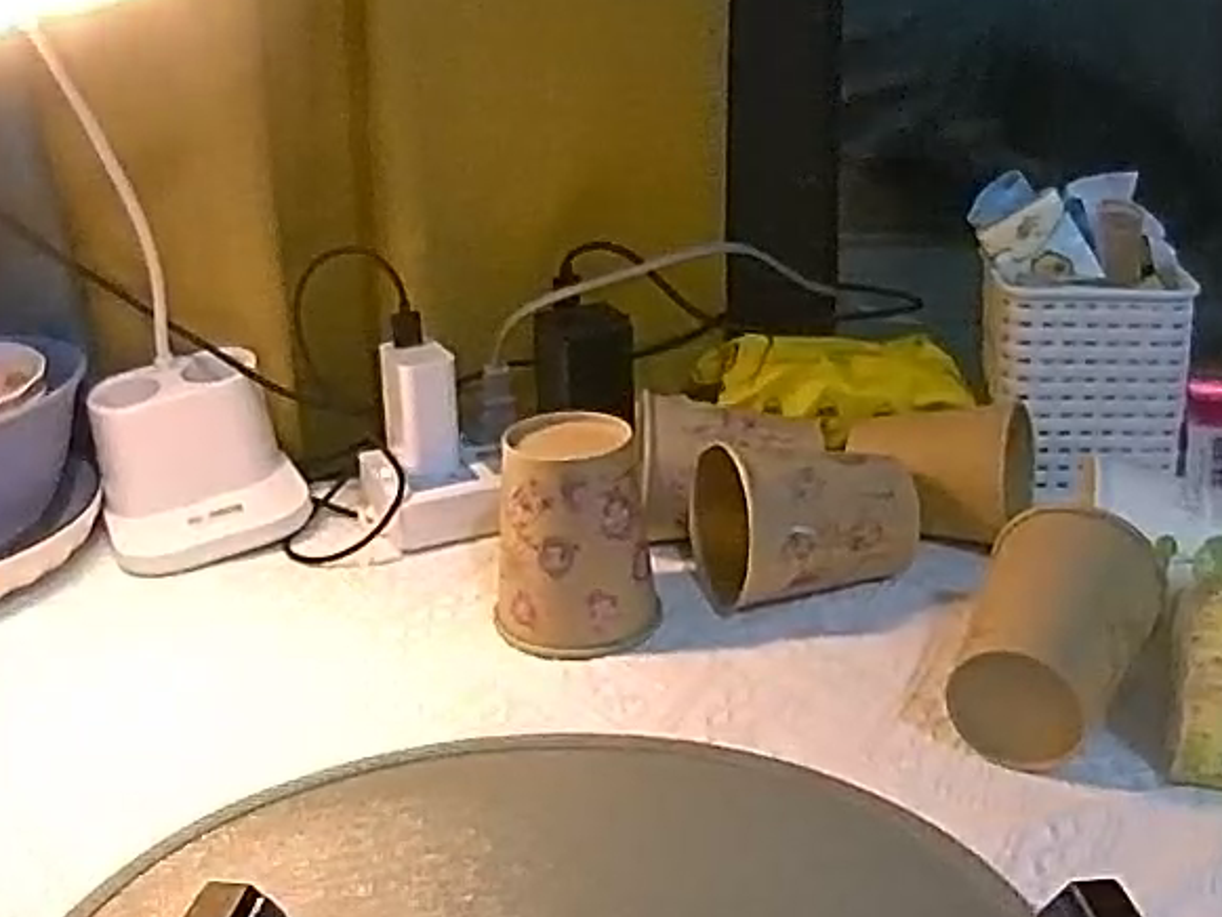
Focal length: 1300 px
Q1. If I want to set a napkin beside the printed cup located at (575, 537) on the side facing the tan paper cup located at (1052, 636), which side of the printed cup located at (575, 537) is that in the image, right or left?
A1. Right

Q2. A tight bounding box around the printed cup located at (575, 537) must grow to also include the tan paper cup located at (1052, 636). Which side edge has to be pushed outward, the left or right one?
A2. Right

